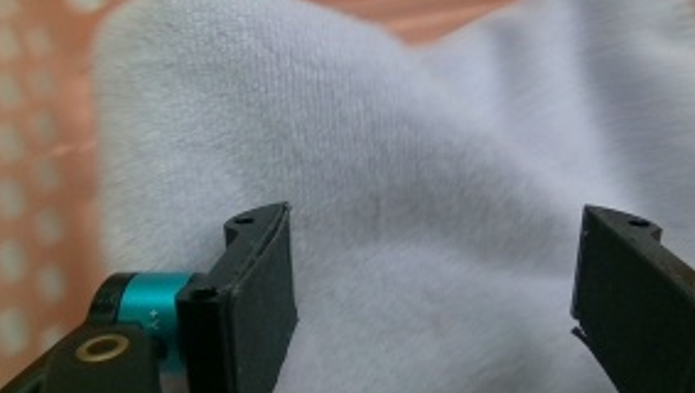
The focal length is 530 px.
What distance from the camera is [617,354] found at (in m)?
0.087

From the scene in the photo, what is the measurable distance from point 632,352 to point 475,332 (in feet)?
0.238

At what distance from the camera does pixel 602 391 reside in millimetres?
145

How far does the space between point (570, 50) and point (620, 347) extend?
14.4 centimetres

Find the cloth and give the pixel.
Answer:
(416, 182)

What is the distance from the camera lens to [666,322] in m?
0.073

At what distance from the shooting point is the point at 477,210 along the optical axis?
0.162m

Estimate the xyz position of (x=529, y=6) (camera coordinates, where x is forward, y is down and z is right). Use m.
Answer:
(0.209, -0.075, 0.072)

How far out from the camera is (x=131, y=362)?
65mm

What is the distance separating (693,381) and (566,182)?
0.366ft

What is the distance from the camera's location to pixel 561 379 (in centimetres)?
14.9

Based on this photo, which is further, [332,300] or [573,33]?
[573,33]

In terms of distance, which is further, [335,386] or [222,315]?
[335,386]

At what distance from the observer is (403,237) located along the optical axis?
0.163 m

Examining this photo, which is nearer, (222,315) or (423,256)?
(222,315)

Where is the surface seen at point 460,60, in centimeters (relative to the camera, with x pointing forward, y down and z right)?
(19.7, -5.0, 4.2)

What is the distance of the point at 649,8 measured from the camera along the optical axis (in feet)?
0.676
